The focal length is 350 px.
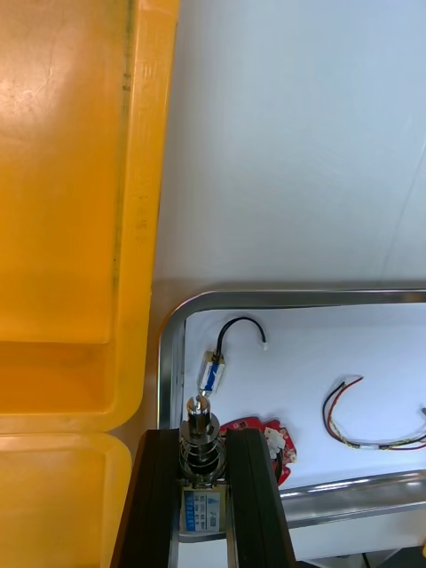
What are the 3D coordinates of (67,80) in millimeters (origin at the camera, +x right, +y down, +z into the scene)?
(-77, -111, 196)

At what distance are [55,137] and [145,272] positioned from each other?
104 millimetres

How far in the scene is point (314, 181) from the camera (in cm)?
24.6

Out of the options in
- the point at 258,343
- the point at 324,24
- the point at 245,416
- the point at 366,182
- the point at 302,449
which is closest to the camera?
the point at 324,24

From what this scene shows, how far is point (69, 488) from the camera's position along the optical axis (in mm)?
306

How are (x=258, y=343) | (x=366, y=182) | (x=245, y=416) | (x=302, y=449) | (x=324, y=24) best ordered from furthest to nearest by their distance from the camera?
(x=302, y=449), (x=245, y=416), (x=258, y=343), (x=366, y=182), (x=324, y=24)

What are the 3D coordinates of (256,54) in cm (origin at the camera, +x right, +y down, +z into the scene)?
(3.1, -13.4, 21.0)

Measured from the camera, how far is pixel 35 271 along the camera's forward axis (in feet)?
0.759

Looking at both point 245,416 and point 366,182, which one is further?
point 245,416

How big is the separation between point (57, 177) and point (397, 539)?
1.876 feet

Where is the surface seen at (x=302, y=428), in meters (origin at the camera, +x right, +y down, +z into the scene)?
(0.093, 0.145, 0.330)

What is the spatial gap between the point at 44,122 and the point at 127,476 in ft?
0.738

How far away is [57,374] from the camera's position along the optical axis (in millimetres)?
227

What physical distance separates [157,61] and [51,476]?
12.72 inches

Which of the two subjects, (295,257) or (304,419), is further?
(304,419)

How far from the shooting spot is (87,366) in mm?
237

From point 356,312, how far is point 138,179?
219mm

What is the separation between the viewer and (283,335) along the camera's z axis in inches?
11.25

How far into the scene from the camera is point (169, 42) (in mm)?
141

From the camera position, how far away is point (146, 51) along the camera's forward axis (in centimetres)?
14.0

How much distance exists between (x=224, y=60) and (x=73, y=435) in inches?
9.49

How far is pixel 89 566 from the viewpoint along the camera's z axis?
1.143 ft
